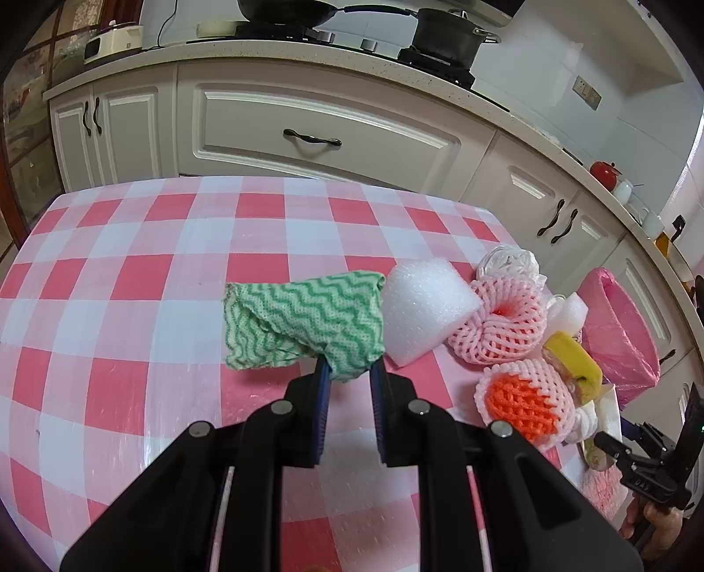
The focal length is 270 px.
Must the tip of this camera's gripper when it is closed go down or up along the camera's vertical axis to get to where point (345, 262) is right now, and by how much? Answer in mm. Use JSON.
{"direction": "up", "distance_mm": 62}

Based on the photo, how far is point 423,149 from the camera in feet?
1.676

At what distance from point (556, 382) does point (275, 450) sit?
190 mm

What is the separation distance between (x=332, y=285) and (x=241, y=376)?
10.1cm

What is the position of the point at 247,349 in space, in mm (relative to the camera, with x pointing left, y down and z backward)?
(51, 30, -127)

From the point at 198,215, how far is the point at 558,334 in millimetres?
366

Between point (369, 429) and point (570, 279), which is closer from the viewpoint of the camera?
point (369, 429)

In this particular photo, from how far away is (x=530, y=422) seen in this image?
0.445ft

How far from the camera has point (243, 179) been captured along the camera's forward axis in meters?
0.328

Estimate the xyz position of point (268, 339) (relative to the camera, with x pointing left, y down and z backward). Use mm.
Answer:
(41, 24, -128)

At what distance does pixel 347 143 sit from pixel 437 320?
0.496 m

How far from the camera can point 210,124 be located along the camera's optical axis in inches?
19.47

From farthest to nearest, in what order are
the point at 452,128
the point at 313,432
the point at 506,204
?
1. the point at 506,204
2. the point at 452,128
3. the point at 313,432

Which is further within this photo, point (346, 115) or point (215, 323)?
point (346, 115)

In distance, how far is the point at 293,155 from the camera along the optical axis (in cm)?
55.3

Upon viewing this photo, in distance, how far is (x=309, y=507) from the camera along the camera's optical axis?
124 millimetres

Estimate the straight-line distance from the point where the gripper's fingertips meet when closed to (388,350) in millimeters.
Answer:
74

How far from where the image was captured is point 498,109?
0.388 metres

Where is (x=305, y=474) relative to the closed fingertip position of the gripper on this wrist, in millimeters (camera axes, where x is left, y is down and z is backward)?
(28, 80, -8)

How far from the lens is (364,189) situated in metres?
0.383

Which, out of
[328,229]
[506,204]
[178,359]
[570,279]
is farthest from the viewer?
[570,279]

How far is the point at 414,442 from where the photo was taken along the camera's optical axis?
0.233ft

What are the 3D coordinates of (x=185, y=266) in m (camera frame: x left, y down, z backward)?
(0.151, -0.021, -0.214)

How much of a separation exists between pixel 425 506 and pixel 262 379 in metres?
0.150

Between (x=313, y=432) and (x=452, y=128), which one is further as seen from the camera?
(x=452, y=128)

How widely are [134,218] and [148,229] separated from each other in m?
0.036

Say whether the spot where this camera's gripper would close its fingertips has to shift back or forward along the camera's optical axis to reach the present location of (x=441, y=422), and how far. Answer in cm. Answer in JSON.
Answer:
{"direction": "back", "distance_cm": 5.9}
